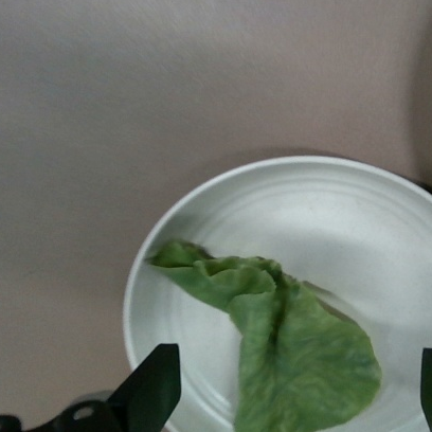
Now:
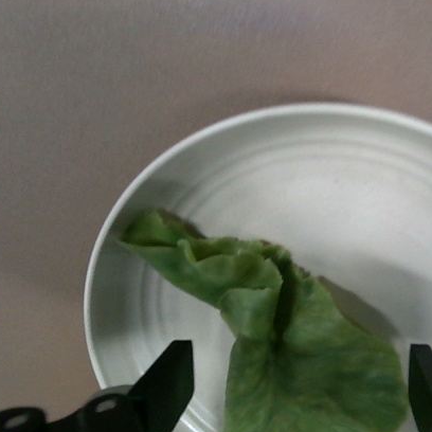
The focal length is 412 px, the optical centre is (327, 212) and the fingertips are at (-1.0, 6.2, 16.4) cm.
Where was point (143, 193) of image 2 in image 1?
[167, 228]
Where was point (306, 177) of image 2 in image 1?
[288, 207]
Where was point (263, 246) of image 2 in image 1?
[259, 261]
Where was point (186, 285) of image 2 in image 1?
[202, 295]
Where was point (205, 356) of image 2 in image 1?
[218, 351]
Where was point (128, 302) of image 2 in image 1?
[157, 312]
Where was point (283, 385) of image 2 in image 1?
[282, 368]
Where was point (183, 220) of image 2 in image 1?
[197, 246]
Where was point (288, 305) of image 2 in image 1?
[282, 304]
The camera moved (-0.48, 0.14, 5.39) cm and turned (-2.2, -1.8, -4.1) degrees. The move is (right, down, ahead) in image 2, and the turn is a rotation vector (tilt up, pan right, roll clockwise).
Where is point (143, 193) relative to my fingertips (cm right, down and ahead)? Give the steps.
Match in image 1: (167, 228)
Lens distortion: small
Without the rotation = (167, 228) rotated by (2.2, 1.8, 4.1) degrees = (182, 201)
Shift in x = 182 - 143 = 39 px
Pixels from centre = 182 - 327 = -145 px
Depth = (focal length * move right - pixels from centre * move ahead) / shift = (412 * (-0.48) - (-145) * 5.39) / 39 = (-197.76 - (-781.55)) / 39 = 583.79 / 39 = 15.0 cm
Right of the camera = (x - centre x) * depth / focal length = (143 - 327) * 15.0 / 412 = -6.7 cm
Down from the camera = (y - centre y) * depth / focal length = (193 - 212) * 15.0 / 412 = -0.7 cm
From the fingertips = (right, down, depth) - fingertips = (-6.7, -0.7, 15.0) - (-1.0, 6.2, 16.4) = (-5.7, -6.9, -1.4) cm
If I closed now, would that point be between the fingertips? no
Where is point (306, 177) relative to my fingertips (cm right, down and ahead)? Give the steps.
Match in image 1: (288, 207)
Lens distortion: small
Without the rotation = (288, 207) rotated by (2.2, 1.8, 4.1) degrees = (302, 189)
Shift in y = 189 - 177 = 12 px
Pixels from centre = 189 - 212 = -23 px
Depth = (focal length * move down - pixels from centre * move ahead) / shift = (412 * 0.14 - (-23) * 5.39) / 12 = (57.68 - (-123.97)) / 12 = 181.65 / 12 = 15.1 cm
Right of the camera = (x - centre x) * depth / focal length = (306 - 327) * 15.1 / 412 = -0.8 cm
Down from the camera = (y - centre y) * depth / focal length = (177 - 212) * 15.1 / 412 = -1.3 cm
From the fingertips = (right, down, depth) - fingertips = (-0.8, -1.3, 15.1) - (-1.0, 6.2, 16.4) = (0.2, -7.5, -1.3) cm
If I closed now, would that point be between the fingertips? no
